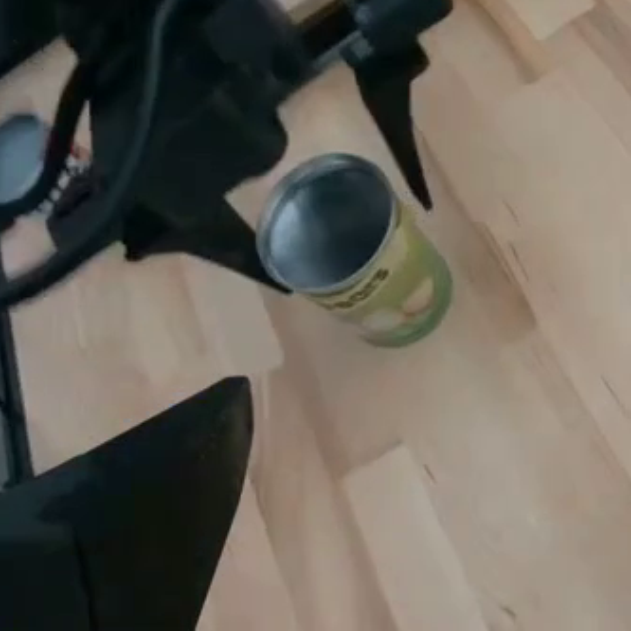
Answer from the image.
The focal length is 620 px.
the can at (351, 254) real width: 2 inches.
